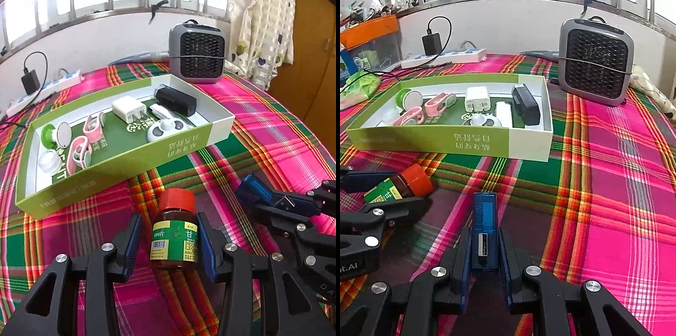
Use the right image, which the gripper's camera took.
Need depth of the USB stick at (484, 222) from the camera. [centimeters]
11.4 cm.
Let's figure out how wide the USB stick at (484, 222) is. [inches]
0.6 in.
